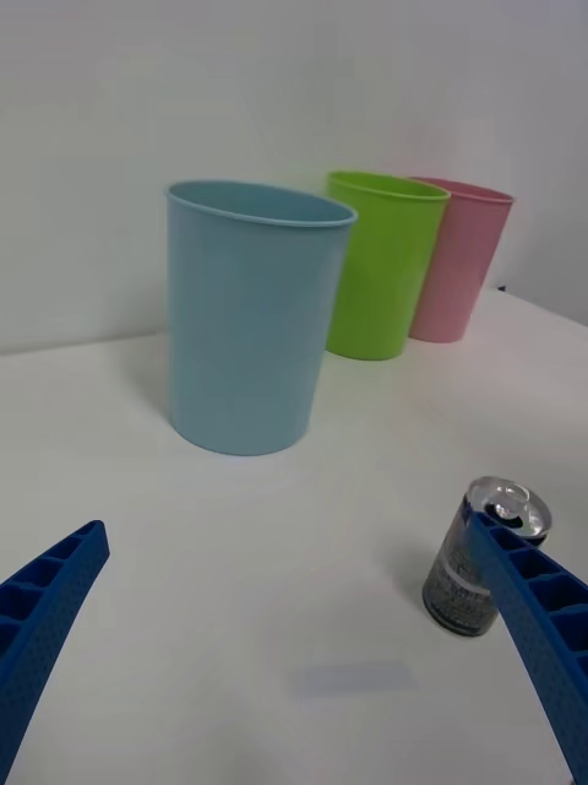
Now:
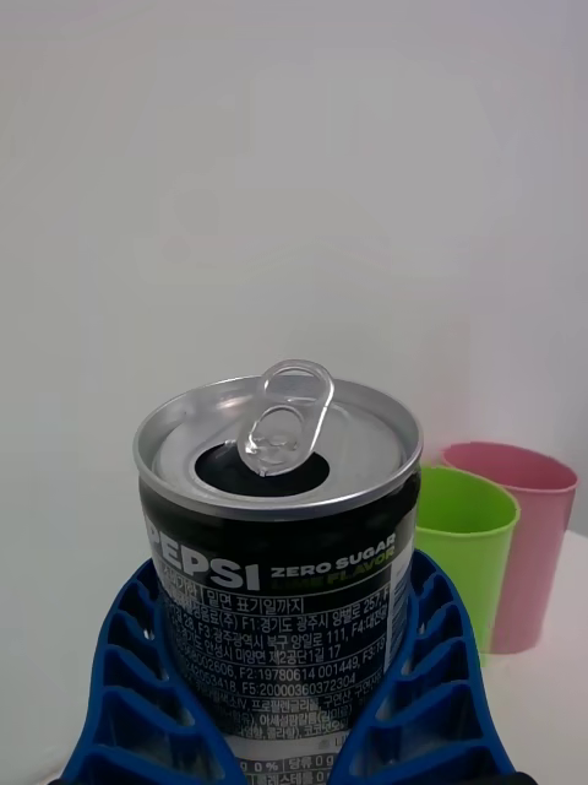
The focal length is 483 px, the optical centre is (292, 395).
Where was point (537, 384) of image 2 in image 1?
[515, 146]
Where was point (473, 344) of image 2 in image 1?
[455, 79]
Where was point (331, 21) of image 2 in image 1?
out of view
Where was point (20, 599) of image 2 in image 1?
[66, 193]
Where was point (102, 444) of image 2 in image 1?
[125, 75]
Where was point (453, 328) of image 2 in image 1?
[438, 55]
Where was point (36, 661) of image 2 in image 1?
[78, 250]
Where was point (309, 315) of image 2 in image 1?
out of view
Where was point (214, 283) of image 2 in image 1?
out of view
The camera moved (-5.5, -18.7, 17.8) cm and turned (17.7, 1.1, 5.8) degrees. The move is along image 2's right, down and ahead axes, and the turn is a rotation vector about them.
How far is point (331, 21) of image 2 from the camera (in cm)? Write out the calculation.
In image 1: out of view, so can't triangulate
Estimated depth: about 42.9 cm
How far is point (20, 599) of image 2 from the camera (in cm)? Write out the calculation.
In image 1: (66, 193)
Lens distortion: small
Corrected for the turn = (66, 193) rotated by (-17.7, -1.1, -5.8) degrees = (60, 374)
Disparity in y = 374 - 599 = -225 px
Pixels from centre = 374 - 395 = -21 px
Depth = (focal length * move down - pixels from centre * move ahead) / disparity = (483 * (-18.7) - (-21) * 17.8) / (-225) = (-9032.1 - (-373.8)) / (-225) = -8658.3 / (-225) = 38.5 cm
